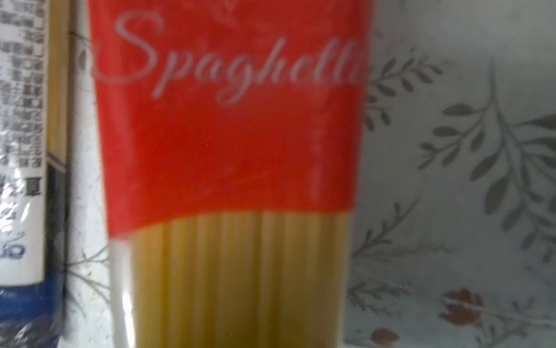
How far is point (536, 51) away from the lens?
91 millimetres

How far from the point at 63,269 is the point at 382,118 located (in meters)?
0.136

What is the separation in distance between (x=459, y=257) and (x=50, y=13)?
14.6 cm

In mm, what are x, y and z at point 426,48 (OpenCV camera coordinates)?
(40, -32, 93)

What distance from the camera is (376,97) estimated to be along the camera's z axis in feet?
0.321

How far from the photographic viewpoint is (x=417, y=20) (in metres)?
0.092

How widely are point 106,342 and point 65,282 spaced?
0.031 metres

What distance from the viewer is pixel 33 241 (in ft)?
0.356

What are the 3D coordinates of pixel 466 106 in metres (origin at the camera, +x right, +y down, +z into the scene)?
(0.051, -0.017, 0.096)

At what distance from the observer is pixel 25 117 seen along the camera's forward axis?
95mm

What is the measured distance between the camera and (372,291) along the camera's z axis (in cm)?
11.2

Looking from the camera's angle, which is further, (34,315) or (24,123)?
(34,315)

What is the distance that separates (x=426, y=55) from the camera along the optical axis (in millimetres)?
94

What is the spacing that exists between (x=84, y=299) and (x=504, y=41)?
17.2 centimetres

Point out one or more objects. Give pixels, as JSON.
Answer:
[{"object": "long red-and-clear plastic spaghetti bag", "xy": [230, 130]}]

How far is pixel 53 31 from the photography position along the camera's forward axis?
94 mm

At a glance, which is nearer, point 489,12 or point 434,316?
point 489,12
